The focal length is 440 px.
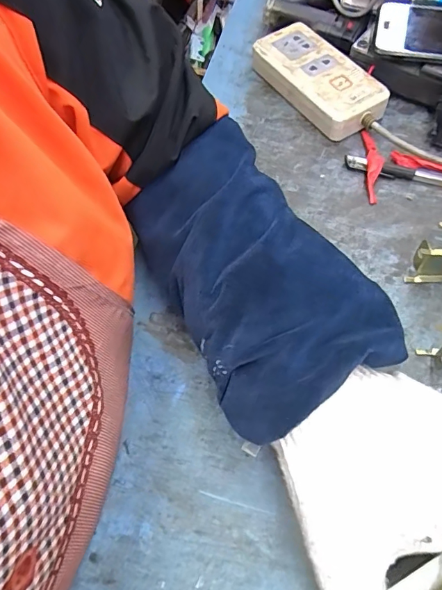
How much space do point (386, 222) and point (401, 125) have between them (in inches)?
4.98

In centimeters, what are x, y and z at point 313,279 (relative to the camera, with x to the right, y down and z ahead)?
(5.4, -0.9, 25.1)

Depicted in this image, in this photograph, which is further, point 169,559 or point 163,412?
point 163,412

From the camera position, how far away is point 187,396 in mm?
322

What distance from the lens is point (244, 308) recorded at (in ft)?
0.80

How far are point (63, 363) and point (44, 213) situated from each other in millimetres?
71

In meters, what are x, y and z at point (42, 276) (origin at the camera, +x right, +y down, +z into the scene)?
(-0.081, -0.009, 0.209)

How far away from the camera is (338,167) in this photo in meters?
0.41

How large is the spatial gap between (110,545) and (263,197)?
0.24m

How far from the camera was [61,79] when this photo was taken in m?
0.22

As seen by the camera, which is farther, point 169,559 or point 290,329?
point 169,559

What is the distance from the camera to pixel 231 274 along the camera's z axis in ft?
0.83

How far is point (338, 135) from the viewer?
0.42 metres

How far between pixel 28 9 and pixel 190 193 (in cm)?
13.7

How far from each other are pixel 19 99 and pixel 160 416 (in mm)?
213

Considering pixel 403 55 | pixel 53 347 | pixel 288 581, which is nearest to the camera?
pixel 53 347

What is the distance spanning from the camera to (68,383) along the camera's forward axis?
0.22 metres

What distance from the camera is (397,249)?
0.36 meters

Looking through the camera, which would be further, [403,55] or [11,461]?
[403,55]

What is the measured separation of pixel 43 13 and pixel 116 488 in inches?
10.62

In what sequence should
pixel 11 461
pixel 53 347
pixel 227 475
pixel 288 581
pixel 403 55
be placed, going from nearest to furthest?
pixel 11 461 → pixel 53 347 → pixel 288 581 → pixel 227 475 → pixel 403 55

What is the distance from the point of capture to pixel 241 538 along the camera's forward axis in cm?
27.9

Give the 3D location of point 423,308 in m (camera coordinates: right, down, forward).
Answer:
(0.158, 0.010, 0.334)
